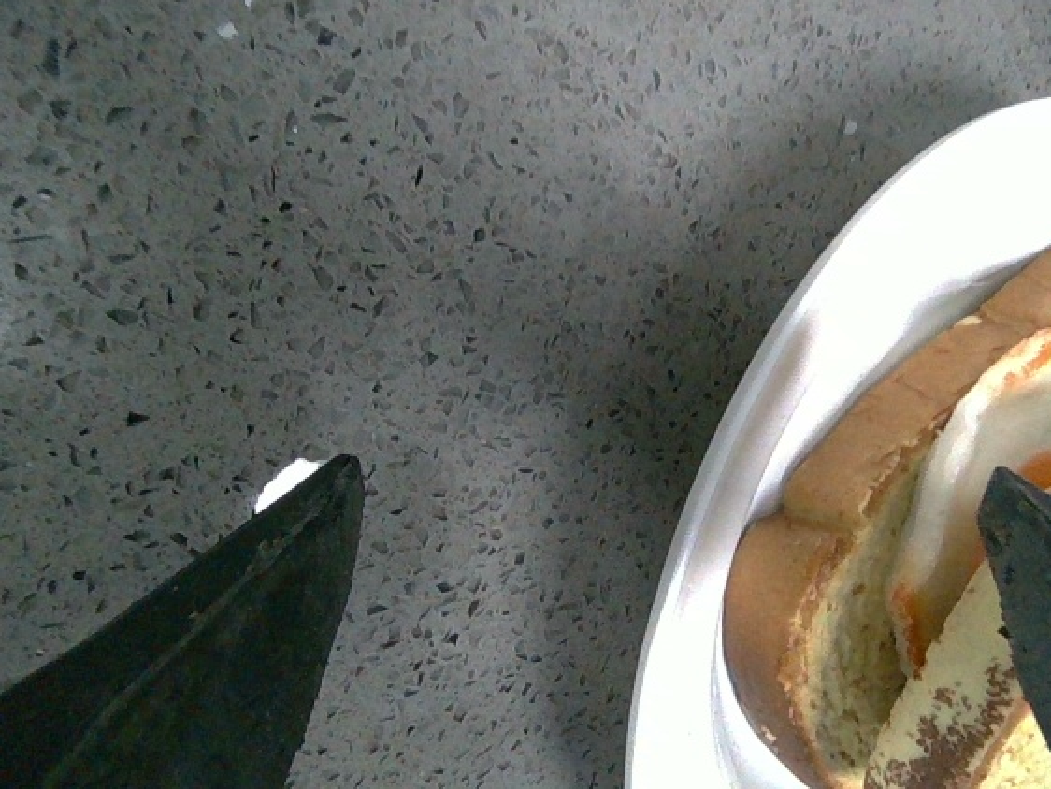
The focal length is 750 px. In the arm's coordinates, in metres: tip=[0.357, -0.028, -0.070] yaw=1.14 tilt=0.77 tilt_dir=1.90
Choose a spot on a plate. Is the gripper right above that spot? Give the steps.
Plate: at (1020, 176)
Spot straight below the gripper: (528, 466)
Gap right in the picture ≈ 0.091 m
Gap up in the picture ≈ 0.057 m
Picture right, in the arm's axes = (cos(yaw), sin(yaw)) = (cos(1.14), sin(1.14)) = (0.418, 0.909)
Picture up, in the arm's axes = (-sin(yaw), cos(yaw)) = (-0.909, 0.418)
Move = gap right × picture right + gap up × picture up = 0.091 × (0.418, 0.909) + 0.057 × (-0.909, 0.418) = (-0.014, 0.107) m
Target = tip + move = (0.357, -0.028) + (-0.014, 0.107) = (0.343, 0.079) m
Distance to move = √((-0.014)² + 0.107²) = 0.108 m
Lined up (within 0.02 m)? 0.108 ≥ 0.02, so no
